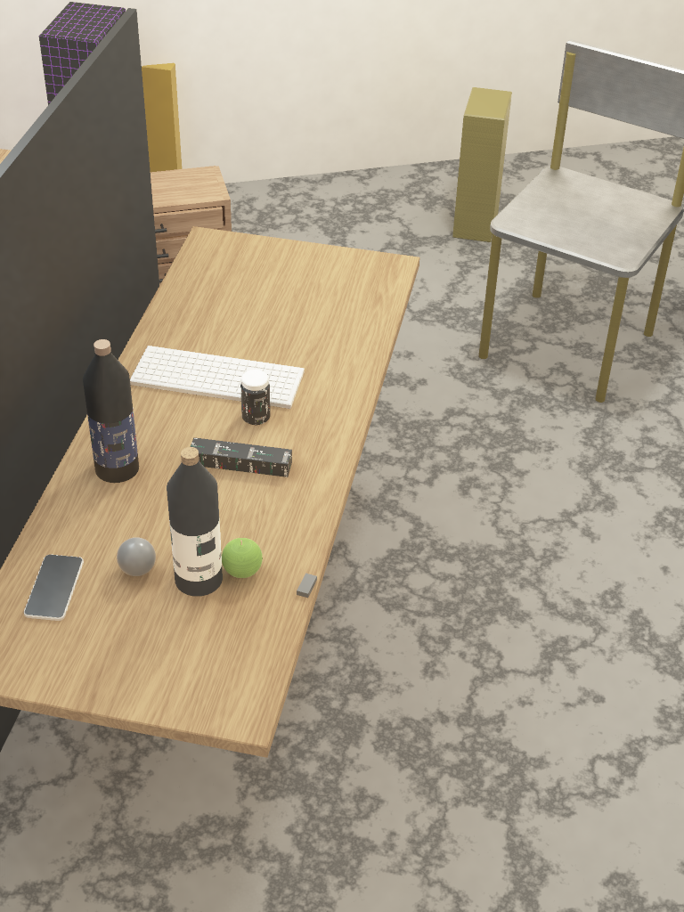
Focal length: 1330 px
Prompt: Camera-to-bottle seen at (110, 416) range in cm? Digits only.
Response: 253

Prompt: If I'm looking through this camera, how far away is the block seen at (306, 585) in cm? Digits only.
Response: 243

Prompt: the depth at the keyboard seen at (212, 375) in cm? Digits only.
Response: 288

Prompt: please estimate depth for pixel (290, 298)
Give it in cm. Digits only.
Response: 313

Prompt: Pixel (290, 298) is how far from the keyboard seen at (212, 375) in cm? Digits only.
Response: 36

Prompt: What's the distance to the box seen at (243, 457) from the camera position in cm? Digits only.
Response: 266

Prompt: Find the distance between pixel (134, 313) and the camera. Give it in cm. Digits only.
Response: 334

